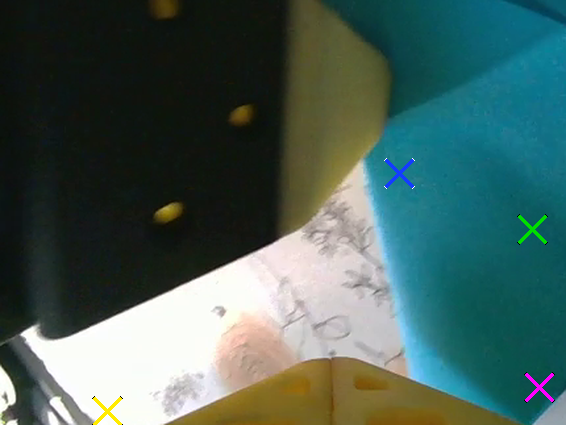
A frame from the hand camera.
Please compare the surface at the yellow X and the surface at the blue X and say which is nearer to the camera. The surface at the blue X.
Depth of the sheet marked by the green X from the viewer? 8.8 centimetres.
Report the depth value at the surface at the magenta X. 9.5 centimetres.
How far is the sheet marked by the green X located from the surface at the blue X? 2.8 centimetres.
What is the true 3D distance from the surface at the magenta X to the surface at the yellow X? 20.8 centimetres.
